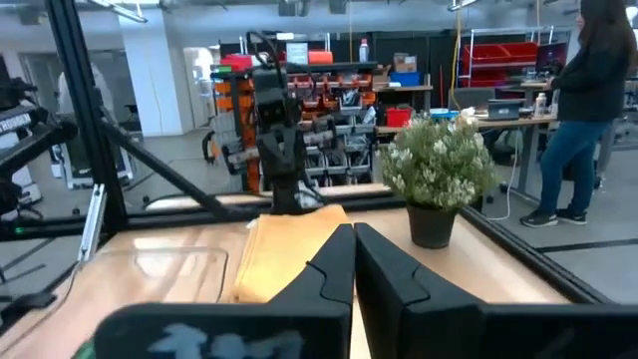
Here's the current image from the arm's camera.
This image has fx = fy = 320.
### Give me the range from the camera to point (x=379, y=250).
0.08 meters

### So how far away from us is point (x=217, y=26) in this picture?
4.38 meters

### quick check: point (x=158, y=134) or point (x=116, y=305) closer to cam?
point (x=116, y=305)

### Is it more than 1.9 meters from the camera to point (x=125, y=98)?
yes

